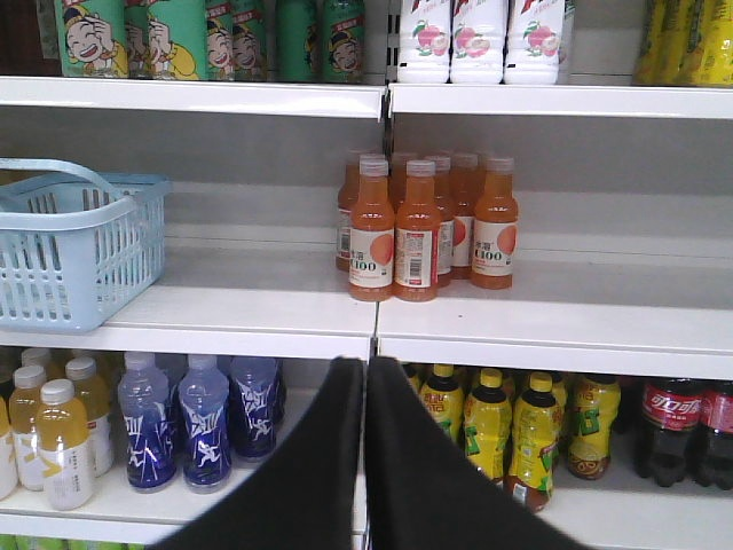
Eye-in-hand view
Question: Give me the range from the camera to the yellow-green bottles seen at (515, 429). I need it in inches. A rough figure will do. Return JSON.
Answer: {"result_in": 32}

Question: distance from camera to pixel (522, 146) (inches)? A rough figure will do. Return JSON.
Answer: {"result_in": 38}

Question: What's the distance between pixel (522, 146) and the yellow-green bottles seen at (515, 429) (inches)? A rough figure will do. Return JSON.
Answer: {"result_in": 18}

Question: the depth at pixel (699, 232) (inches)? A rough figure will do. Return JSON.
Answer: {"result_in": 38}

Question: How far is pixel (217, 525) away from pixel (118, 25) (inches)? A rough figure will do. Return JSON.
Answer: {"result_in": 28}

Question: For pixel (443, 496) and pixel (188, 149), which is farther from the camera? Return JSON.
Answer: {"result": "pixel (188, 149)"}

